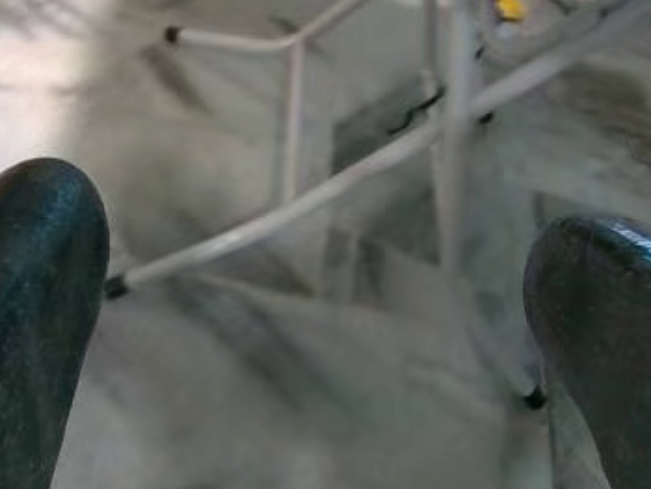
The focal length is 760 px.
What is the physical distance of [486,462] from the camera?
0.981 m

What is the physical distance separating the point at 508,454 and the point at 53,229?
987 millimetres

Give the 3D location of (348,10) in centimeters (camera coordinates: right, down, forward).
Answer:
(3.3, -33.4, 105.8)

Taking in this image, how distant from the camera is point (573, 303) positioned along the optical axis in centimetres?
9.8

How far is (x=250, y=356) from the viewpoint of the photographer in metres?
0.942

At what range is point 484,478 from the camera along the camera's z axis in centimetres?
96.7

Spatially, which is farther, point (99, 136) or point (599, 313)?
point (99, 136)

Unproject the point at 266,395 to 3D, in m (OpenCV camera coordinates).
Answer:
(-0.072, 0.181, 0.924)

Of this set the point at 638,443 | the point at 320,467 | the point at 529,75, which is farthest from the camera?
the point at 320,467

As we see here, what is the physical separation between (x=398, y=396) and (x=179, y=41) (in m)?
0.644

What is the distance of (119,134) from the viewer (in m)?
1.045

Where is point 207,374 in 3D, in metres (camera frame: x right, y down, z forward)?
(-0.143, 0.156, 0.911)

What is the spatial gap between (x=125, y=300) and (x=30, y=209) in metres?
0.866

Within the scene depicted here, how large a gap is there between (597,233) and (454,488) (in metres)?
0.910

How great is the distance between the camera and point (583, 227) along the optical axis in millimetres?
97

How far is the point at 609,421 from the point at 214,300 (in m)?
0.892

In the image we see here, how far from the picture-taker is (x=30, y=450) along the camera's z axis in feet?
0.244

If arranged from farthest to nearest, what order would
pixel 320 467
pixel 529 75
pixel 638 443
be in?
pixel 320 467, pixel 529 75, pixel 638 443

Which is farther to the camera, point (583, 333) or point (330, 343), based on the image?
point (330, 343)

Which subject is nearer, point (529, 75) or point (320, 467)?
point (529, 75)

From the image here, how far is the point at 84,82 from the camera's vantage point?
1.074 meters

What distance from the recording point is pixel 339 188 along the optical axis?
2.847 feet

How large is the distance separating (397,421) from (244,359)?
20.5 cm
